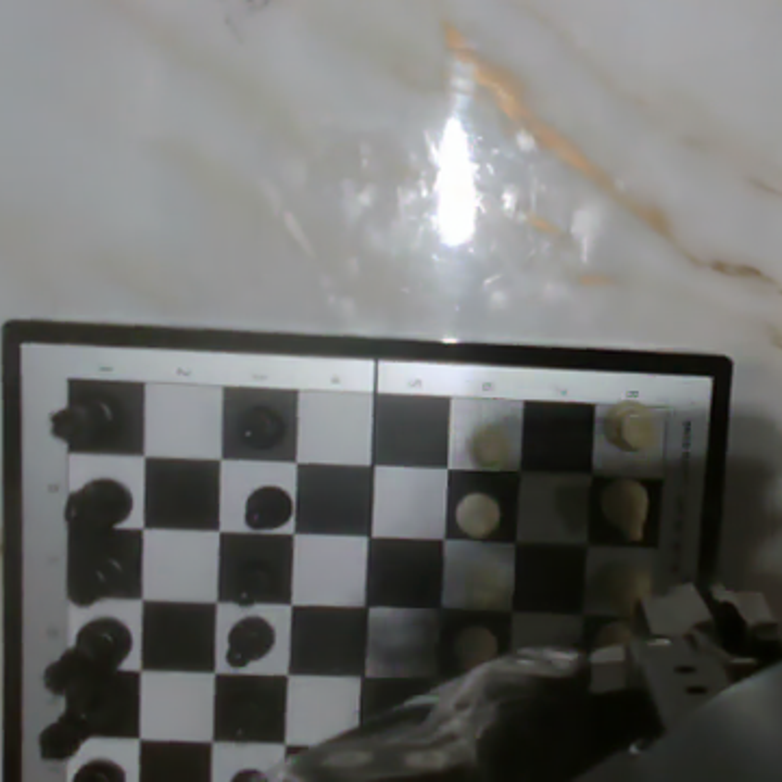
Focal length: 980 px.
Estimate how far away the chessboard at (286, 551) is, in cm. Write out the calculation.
Actual size ≈ 21.5 cm
Edge pixels: (7, 551), (711, 551)
Size in the image = 711 - 7 = 704 px
Depth = focal length · actual size / size in the image = 980 · 21.5 / 704 = 29.9 cm
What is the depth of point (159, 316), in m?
0.31
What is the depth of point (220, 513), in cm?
30.0
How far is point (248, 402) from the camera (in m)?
0.30
